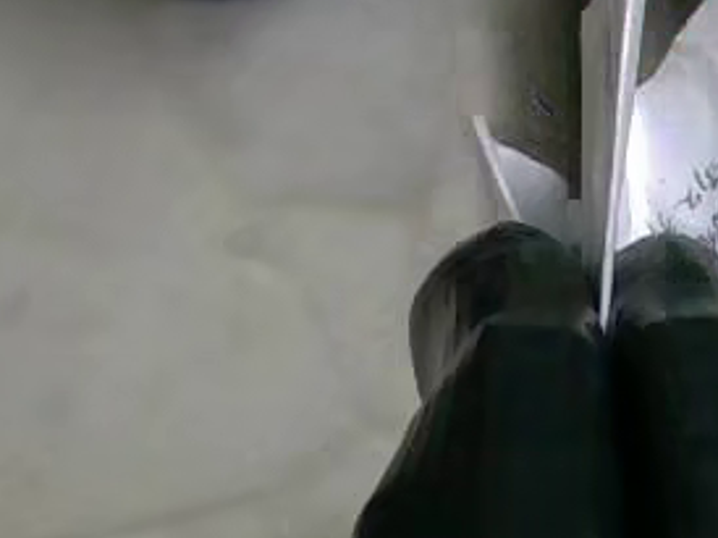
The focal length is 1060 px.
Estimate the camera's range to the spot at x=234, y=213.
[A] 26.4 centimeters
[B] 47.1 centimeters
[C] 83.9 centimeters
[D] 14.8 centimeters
[C] 83.9 centimeters
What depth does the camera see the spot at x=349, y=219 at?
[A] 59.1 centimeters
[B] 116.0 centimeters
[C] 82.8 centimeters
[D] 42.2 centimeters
[C] 82.8 centimeters
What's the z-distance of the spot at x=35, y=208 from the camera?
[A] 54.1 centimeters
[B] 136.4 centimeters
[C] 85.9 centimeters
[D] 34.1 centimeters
[C] 85.9 centimeters
